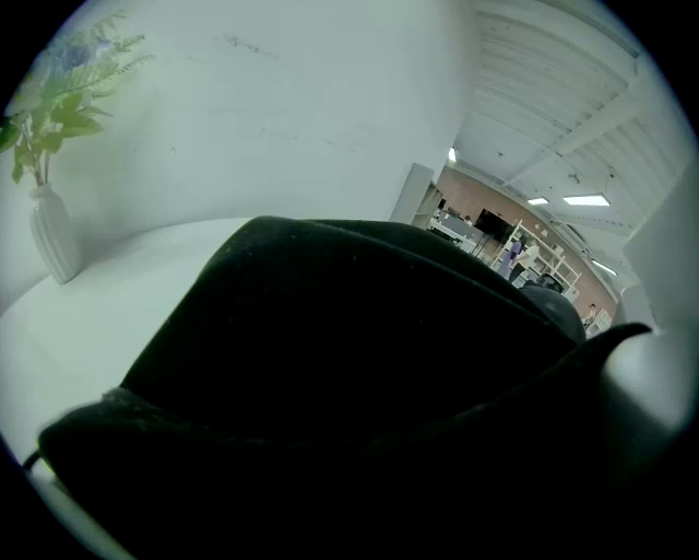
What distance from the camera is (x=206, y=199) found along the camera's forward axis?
23.6cm

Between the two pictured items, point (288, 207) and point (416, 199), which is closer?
point (288, 207)

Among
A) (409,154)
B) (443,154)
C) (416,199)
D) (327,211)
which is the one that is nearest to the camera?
(327,211)

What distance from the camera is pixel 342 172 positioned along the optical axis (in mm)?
482

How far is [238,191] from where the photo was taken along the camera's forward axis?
280 mm

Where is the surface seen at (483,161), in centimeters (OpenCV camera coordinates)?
(371.4, -330.9, 327.1)

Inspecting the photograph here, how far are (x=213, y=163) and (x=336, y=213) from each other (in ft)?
1.43

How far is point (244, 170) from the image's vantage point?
26.1 centimetres

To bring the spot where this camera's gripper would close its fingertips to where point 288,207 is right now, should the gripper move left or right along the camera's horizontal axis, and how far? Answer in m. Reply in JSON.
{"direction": "left", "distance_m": 0.173}

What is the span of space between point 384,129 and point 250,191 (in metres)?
0.55

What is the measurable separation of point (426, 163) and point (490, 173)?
5016mm

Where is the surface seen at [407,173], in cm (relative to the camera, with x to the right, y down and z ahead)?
(35.4, -65.4, 88.4)

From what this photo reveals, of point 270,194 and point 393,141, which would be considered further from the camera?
point 393,141

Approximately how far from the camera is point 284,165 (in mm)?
324

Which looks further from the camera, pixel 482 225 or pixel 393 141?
pixel 482 225

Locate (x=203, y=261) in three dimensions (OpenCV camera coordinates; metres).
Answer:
(-0.195, -0.024, 0.178)

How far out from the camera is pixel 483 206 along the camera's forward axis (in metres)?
4.21

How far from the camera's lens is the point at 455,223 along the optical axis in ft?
10.79

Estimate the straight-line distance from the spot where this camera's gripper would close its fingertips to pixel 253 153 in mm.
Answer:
392

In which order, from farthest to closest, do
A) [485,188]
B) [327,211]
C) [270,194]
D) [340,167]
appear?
[485,188] > [327,211] > [340,167] > [270,194]

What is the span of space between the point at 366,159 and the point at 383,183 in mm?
226

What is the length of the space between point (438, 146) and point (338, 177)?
119.3cm

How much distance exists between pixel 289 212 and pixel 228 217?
16.7 centimetres

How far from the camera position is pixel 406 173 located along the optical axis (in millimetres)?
871

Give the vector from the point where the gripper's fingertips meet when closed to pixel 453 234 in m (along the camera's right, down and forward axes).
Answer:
(2.342, -1.078, 3.220)

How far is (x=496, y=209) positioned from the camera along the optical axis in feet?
13.23
